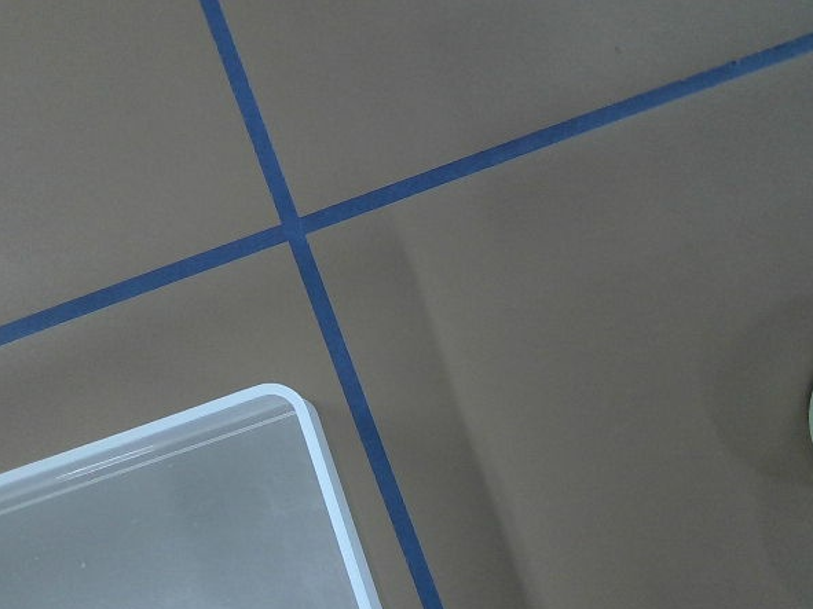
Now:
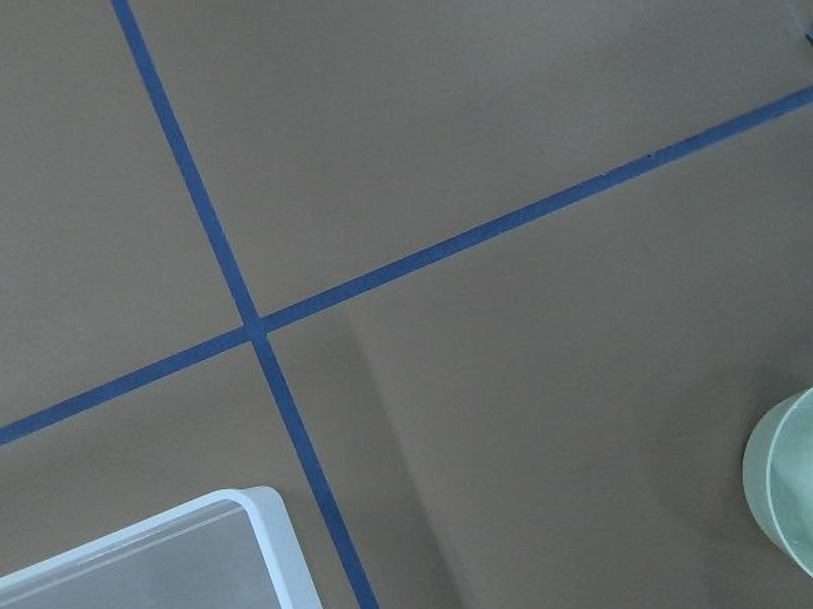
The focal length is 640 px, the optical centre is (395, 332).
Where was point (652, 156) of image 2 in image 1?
[737, 63]
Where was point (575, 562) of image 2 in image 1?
[625, 495]
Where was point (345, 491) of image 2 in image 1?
[384, 408]
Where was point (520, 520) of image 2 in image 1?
[570, 448]
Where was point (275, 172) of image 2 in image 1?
[322, 56]
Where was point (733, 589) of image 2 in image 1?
[790, 531]
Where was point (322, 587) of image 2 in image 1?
[355, 508]
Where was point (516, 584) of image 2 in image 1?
[561, 515]
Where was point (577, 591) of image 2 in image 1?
[625, 525]
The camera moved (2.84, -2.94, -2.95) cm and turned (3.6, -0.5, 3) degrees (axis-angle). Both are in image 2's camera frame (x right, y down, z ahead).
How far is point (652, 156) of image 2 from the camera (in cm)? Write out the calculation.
Same point in image 1: (737, 63)
Lens distortion: small
Without the rotation = (737, 63) rotated by (-3.6, 0.5, -3) degrees = (722, 91)
Parallax in x = 722 - 652 = 70 px
Pixels from centre = 722 - 395 = 327 px
Depth = (focal length · move right - pixels from centre · move ahead) / parallax = (640 · 2.84 - 327 · (-2.95)) / 70 = (1817.6 - (-964.65)) / 70 = 2782.25 / 70 = 39.7 cm
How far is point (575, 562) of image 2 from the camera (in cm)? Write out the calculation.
Same point in image 1: (625, 495)
Lens distortion: small
Without the rotation = (625, 495) rotated by (-3.6, 0.5, -3) degrees = (645, 526)
Parallax in x = 645 - 575 = 70 px
Pixels from centre = 645 - 395 = 250 px
Depth = (focal length · move right - pixels from centre · move ahead) / parallax = (640 · 2.84 - 250 · (-2.95)) / 70 = (1817.6 - (-737.5)) / 70 = 2555.1 / 70 = 36.5 cm
